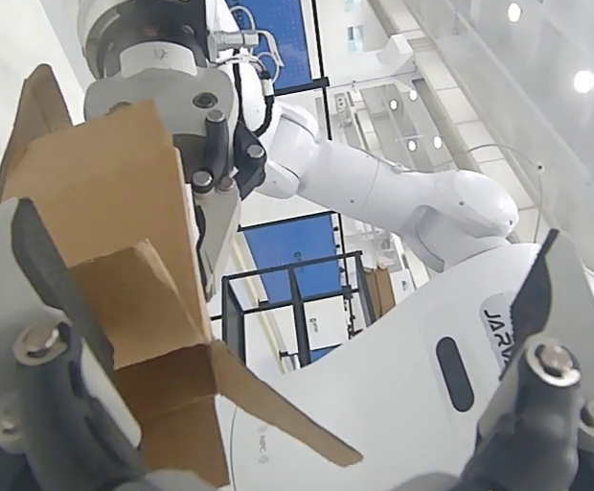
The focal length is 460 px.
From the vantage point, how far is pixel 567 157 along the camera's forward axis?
14.543ft

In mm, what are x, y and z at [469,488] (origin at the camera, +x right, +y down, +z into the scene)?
(23, 32, 62)

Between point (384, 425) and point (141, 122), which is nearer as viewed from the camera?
point (141, 122)

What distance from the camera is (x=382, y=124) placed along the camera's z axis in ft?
20.25

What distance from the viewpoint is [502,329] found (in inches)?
16.02

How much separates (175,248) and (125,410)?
0.07m

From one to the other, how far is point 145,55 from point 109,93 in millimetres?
27

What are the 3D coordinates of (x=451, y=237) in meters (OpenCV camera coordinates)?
(0.202, -0.011, 0.596)

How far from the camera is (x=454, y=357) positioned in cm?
42.7

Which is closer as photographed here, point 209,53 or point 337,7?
point 209,53

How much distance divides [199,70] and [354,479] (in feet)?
1.28

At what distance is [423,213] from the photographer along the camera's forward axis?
0.61 meters

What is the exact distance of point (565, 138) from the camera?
14.756ft

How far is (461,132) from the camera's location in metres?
5.62

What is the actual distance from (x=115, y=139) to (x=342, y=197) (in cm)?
43.3

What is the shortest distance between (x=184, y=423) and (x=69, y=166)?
4.23 inches

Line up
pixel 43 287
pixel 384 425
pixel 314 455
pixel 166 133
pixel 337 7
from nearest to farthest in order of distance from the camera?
1. pixel 43 287
2. pixel 166 133
3. pixel 384 425
4. pixel 314 455
5. pixel 337 7

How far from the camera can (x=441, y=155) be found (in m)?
5.86

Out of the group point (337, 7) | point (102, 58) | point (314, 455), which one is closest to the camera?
point (102, 58)

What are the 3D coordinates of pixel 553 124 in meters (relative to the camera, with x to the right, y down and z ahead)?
(2.681, -1.260, 4.603)

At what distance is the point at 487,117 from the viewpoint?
5.46 meters

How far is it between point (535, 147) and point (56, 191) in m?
5.46

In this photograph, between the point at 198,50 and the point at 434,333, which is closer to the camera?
the point at 198,50
